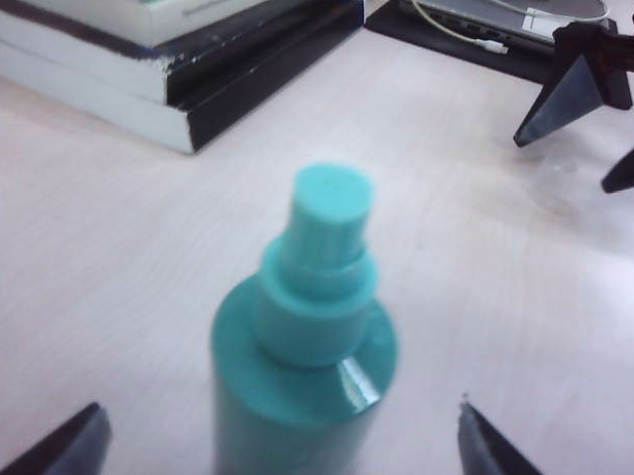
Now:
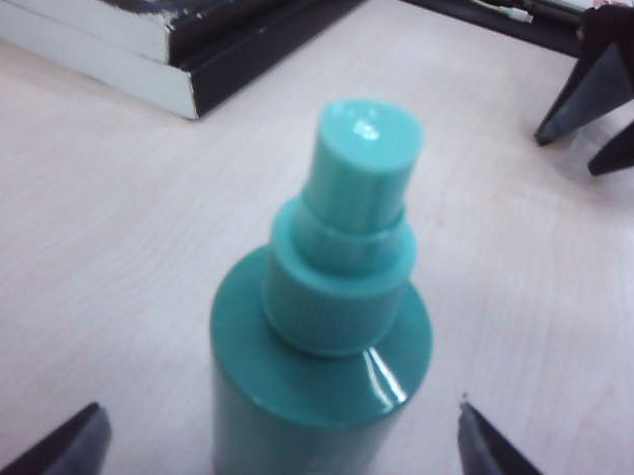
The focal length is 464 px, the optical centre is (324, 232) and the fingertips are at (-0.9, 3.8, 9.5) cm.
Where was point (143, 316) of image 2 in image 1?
[148, 336]
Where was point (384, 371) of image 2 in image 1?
[355, 379]
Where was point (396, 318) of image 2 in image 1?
[365, 334]
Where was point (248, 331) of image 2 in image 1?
[241, 348]
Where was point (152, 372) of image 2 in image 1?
[157, 387]
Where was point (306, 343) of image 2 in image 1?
[289, 357]
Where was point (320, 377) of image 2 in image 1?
[301, 384]
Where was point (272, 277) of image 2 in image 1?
[260, 302]
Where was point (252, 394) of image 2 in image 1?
[246, 401]
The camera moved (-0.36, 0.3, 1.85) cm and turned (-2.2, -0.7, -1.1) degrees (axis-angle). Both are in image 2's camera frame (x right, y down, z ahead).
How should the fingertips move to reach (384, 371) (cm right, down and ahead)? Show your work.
Match in image 1: (355, 379)
Lens distortion: small
With the camera's turn undone = (355, 379) rotated by (2.2, 0.7, 1.1) degrees = (358, 360)
Disparity in x = 358 - 384 = -26 px
Pixels from centre = 358 - 324 = 34 px
Depth = (focal length * move right - pixels from centre * move ahead) / disparity = (464 * (-0.36) - 34 * 1.85) / (-26) = (-167.04 - 62.9) / (-26) = -229.94 / (-26) = 8.8 cm
Right of the camera = (x - centre x) * depth / focal length = (384 - 324) * 8.8 / 464 = 1.1 cm
Down from the camera = (y - centre y) * depth / focal length = (371 - 232) * 8.8 / 464 = 2.6 cm
Offset = (right, down, depth) - fingertips = (1.1, 2.6, 8.8) - (-0.9, 3.8, 9.5) = (2.0, -1.2, -0.7) cm
Would the fingertips close on that exact spot? maybe
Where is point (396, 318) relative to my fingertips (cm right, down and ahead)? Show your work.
Match in image 1: (365, 334)
Lens distortion: small
With the camera's turn undone = (365, 334) rotated by (2.2, 0.7, 1.1) degrees = (369, 316)
Disparity in x = 369 - 396 = -27 px
Pixels from centre = 369 - 324 = 45 px
Depth = (focal length * move right - pixels from centre * move ahead) / disparity = (464 * (-0.36) - 45 * 1.85) / (-27) = (-167.04 - 83.25) / (-27) = -250.29 / (-27) = 9.3 cm
Right of the camera = (x - centre x) * depth / focal length = (396 - 324) * 9.3 / 464 = 1.4 cm
Down from the camera = (y - centre y) * depth / focal length = (318 - 232) * 9.3 / 464 = 1.7 cm
Offset = (right, down, depth) - fingertips = (1.4, 1.7, 9.3) - (-0.9, 3.8, 9.5) = (2.3, -2.1, -0.2) cm
Would the fingertips close on that exact spot? no
